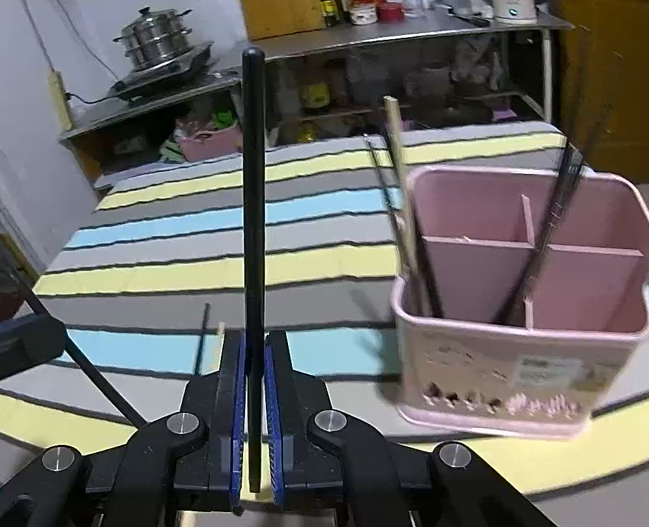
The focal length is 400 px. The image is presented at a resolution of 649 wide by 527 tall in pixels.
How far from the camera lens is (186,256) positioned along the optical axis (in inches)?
17.85

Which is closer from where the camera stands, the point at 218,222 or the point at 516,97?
the point at 218,222

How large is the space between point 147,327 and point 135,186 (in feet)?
1.192

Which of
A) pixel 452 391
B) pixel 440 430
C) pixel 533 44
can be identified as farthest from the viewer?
pixel 533 44

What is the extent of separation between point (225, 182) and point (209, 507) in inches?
21.67

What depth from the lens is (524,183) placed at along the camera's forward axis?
0.223m

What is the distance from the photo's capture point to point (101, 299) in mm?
421

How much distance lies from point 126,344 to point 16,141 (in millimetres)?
1164

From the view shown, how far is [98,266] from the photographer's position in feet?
1.548

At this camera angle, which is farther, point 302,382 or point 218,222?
point 218,222

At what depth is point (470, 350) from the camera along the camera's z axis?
0.196 metres

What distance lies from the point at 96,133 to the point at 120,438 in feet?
4.711

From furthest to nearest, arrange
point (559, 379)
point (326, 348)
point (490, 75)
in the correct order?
point (490, 75)
point (326, 348)
point (559, 379)

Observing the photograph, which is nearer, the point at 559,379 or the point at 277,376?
the point at 277,376

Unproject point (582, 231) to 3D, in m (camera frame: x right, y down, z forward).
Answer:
(0.170, -0.017, 0.222)

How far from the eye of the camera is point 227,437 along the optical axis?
7.6 centimetres

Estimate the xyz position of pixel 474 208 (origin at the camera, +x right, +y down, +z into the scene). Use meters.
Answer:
(0.097, -0.034, 0.245)

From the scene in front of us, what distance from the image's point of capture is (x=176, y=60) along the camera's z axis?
116.7cm

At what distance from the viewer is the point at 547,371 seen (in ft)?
0.620

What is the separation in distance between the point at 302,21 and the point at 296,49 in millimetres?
318

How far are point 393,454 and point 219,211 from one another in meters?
0.476

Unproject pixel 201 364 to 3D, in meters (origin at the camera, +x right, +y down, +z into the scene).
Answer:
(-0.105, 0.090, 0.332)

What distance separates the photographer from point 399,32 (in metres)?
1.069
